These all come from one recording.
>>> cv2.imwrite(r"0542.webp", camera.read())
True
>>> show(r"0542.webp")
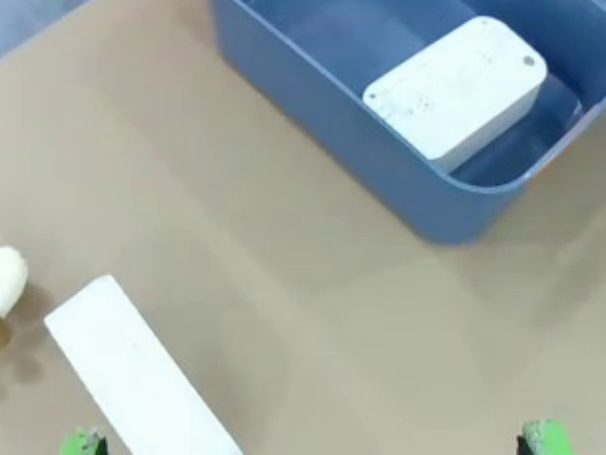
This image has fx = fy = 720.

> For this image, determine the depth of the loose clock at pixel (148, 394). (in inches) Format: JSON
{"estimate_in": 14.6}
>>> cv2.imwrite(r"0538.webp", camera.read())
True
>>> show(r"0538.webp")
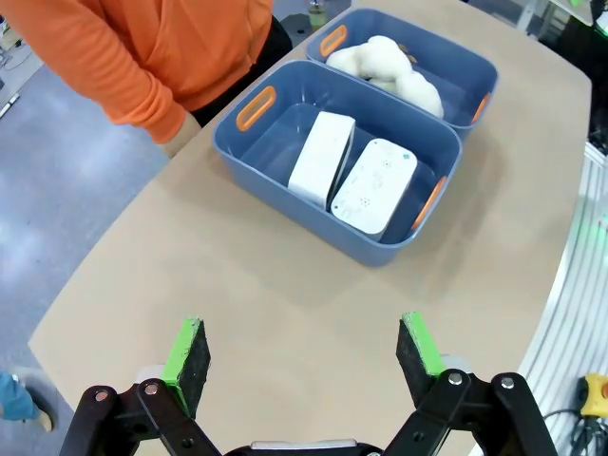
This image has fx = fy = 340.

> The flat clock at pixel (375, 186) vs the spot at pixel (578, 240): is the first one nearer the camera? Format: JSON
{"estimate": true}
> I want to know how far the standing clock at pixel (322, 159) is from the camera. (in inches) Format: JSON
{"estimate_in": 15.9}
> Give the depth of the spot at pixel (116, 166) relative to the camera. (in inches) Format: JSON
{"estimate_in": 62.0}
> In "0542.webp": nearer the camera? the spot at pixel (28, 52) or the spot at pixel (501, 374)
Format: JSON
{"estimate": "spot at pixel (501, 374)"}
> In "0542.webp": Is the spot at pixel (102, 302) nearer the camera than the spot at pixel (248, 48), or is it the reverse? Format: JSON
{"estimate": "spot at pixel (102, 302)"}
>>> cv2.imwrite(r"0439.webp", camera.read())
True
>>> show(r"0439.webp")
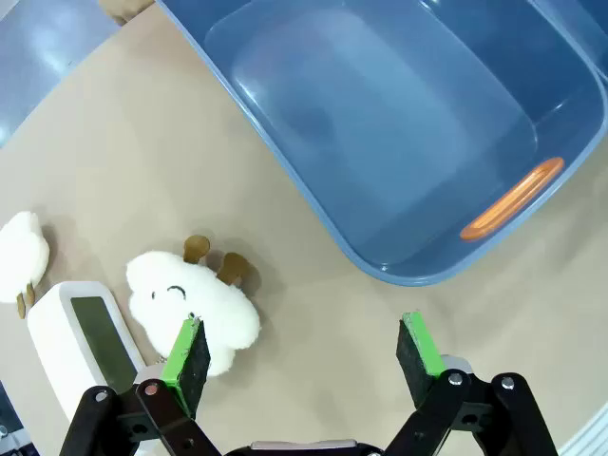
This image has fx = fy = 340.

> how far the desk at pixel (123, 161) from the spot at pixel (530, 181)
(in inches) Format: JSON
{"estimate_in": 12.1}
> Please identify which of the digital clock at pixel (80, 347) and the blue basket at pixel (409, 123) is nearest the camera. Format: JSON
{"estimate": "digital clock"}
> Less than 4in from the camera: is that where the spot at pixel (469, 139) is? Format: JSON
{"estimate": false}
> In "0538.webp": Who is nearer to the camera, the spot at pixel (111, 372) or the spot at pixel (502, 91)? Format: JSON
{"estimate": "spot at pixel (111, 372)"}
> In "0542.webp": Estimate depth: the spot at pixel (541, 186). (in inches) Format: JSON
{"estimate_in": 20.3}
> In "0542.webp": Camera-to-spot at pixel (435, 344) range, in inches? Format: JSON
{"estimate_in": 18.2}
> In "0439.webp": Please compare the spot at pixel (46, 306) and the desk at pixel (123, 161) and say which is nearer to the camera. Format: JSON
{"estimate": "spot at pixel (46, 306)"}
